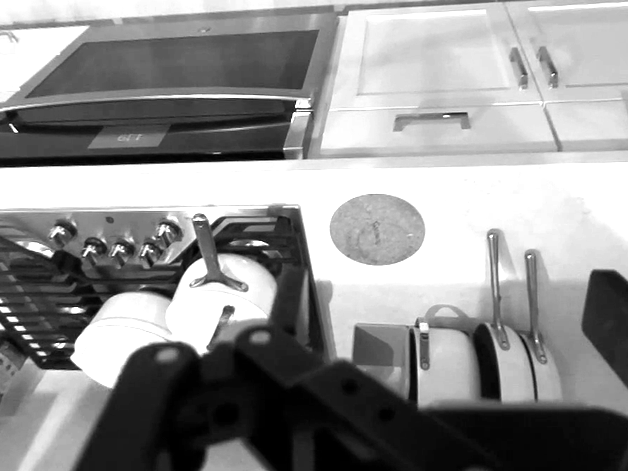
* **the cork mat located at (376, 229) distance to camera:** 0.97 m
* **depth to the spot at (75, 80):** 1.34 m
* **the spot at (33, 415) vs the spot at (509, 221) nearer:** The spot at (509, 221)
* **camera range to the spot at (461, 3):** 1.57 m
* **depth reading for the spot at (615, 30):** 1.25 m
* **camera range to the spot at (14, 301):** 1.23 m
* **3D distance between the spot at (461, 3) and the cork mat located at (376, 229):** 0.98 m
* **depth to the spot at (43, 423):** 1.34 m
